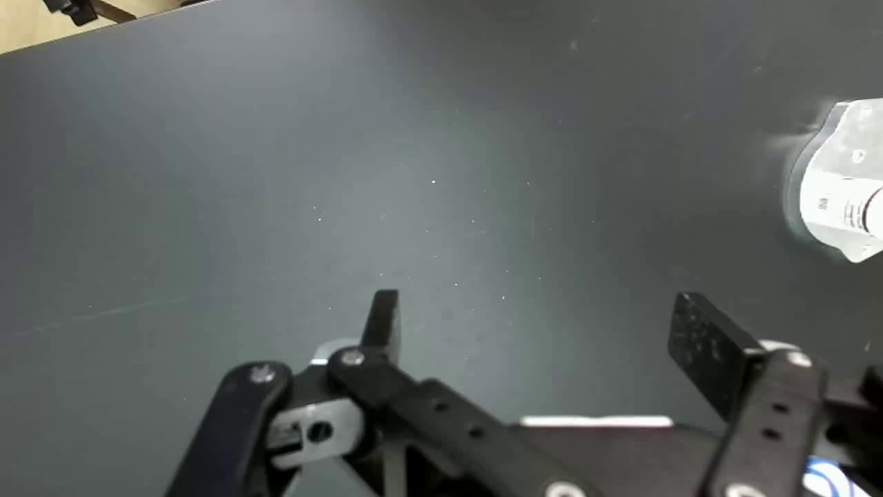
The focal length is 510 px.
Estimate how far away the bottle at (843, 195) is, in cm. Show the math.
Physical size ≈ 5.7 cm
Edges: (839, 228), (847, 176)
Size in pixels = √((847 − 839)² + (228 − 176)²) = 53 px
Depth = focal length × physical size ÷ size in pixels = 510 × 5.7 ÷ 53 = 54.8 cm
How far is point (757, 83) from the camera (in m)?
0.54
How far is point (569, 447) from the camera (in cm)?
9.0
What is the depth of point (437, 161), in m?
0.51
